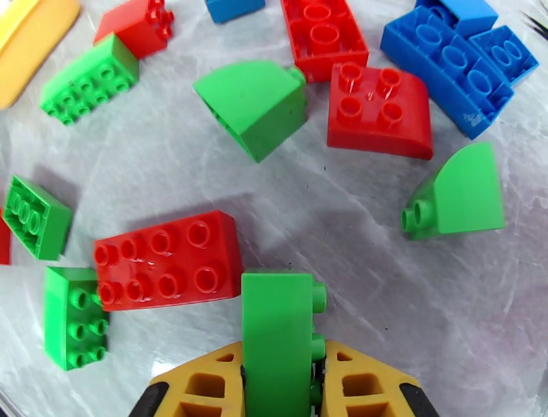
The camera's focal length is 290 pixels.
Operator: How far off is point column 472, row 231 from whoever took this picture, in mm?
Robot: 78 millimeters.
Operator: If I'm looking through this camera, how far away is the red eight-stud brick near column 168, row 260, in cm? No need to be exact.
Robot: 10 centimeters.
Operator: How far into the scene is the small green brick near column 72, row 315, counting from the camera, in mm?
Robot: 95 millimeters.
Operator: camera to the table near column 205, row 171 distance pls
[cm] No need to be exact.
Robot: 13 centimeters.
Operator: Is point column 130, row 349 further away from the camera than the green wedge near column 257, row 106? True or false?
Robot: True.
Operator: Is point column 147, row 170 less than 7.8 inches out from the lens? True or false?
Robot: True.
